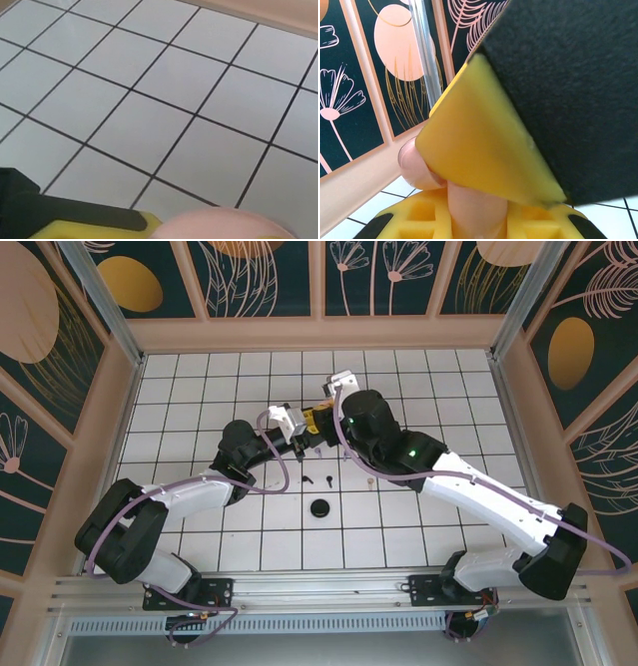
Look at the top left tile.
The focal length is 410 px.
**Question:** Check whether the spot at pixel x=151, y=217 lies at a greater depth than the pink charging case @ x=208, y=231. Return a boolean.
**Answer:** true

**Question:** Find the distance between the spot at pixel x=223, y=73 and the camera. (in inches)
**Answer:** 21.6 inches

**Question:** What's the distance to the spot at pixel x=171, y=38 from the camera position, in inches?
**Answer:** 24.0 inches

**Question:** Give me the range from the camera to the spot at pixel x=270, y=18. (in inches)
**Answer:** 24.2 inches

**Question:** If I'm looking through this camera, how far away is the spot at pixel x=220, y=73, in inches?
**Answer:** 21.7 inches

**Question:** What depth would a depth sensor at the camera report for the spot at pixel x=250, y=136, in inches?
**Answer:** 18.9 inches

